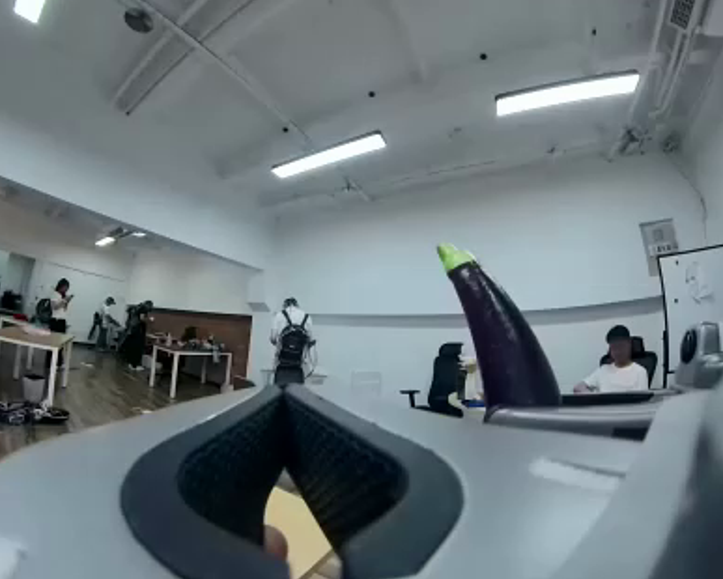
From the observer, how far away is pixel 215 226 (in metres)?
3.653

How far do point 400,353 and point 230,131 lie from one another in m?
3.741

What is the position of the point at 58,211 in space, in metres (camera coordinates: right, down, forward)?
(-6.970, -1.659, 4.042)

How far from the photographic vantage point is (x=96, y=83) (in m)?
1.769

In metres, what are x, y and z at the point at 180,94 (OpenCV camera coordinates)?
(-1.951, -2.219, 2.282)

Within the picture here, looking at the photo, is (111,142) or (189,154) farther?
(189,154)

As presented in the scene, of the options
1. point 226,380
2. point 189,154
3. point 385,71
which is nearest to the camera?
point 385,71

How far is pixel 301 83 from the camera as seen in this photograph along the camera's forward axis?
244.4cm

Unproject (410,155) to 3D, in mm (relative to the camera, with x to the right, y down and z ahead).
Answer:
(716, -1776, 3640)

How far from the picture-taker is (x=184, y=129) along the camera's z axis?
283.5 centimetres

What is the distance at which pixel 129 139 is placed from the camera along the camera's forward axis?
2.324 meters

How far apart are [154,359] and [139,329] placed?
1.525 meters

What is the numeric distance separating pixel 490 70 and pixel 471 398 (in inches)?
120.05

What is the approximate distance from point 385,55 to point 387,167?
170.9 cm

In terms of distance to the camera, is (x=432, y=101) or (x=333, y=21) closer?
(x=333, y=21)

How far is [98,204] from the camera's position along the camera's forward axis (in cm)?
205.3

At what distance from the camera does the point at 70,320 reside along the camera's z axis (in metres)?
4.526

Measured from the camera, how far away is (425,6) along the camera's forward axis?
1737 millimetres

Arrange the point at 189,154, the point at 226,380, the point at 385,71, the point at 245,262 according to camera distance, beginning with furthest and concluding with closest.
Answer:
the point at 226,380 → the point at 245,262 → the point at 189,154 → the point at 385,71

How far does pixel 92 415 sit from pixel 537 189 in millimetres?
6078

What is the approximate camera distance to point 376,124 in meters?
3.061

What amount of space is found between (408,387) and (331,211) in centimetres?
290.1

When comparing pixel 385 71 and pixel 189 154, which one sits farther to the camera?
pixel 189 154
